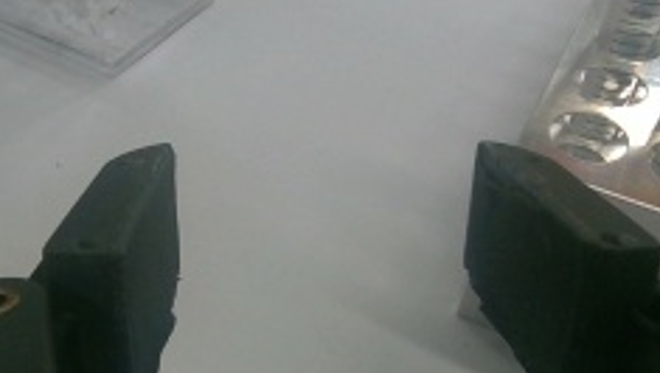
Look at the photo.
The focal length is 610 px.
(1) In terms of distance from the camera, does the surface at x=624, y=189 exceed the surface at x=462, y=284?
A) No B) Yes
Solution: A)
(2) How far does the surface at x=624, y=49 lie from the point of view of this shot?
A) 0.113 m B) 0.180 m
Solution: B)
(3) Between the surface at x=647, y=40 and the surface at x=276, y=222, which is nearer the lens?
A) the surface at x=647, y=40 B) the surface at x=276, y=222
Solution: A)
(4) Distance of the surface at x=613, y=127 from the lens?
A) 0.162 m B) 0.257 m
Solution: A)
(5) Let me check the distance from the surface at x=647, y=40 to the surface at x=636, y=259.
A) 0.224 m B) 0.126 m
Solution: B)
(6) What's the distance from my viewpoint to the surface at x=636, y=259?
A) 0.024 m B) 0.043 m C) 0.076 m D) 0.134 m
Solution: C)
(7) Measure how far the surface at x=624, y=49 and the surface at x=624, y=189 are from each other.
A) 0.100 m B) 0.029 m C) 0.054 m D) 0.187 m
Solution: C)
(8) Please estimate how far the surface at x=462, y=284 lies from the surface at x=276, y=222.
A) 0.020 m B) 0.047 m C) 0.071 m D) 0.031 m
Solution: C)
